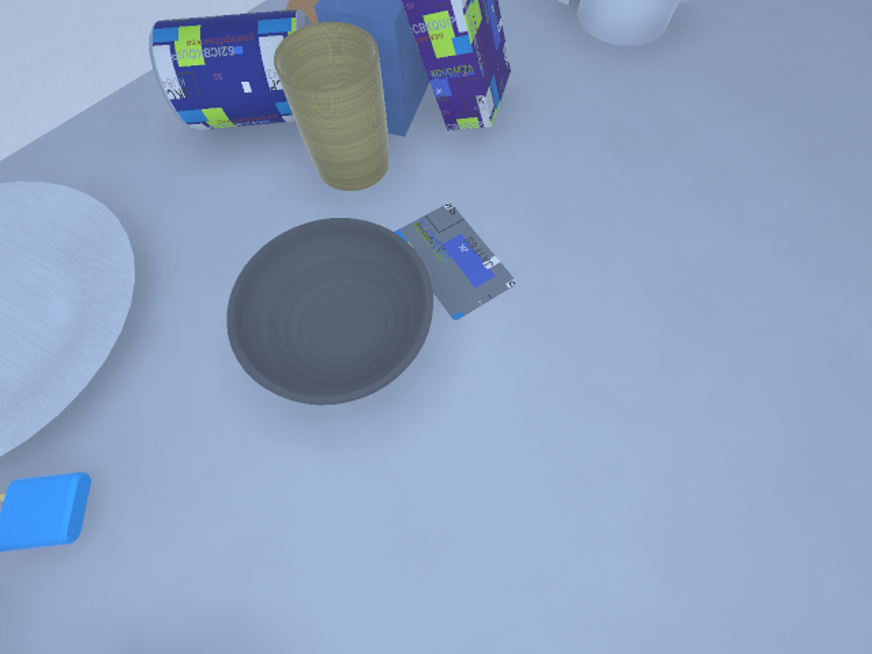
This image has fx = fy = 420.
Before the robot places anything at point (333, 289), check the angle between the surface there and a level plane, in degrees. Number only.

27

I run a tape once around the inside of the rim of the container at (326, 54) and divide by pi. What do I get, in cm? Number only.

6.1

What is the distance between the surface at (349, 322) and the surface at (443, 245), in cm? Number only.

8.9

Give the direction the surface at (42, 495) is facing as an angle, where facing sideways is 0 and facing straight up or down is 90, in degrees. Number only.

90

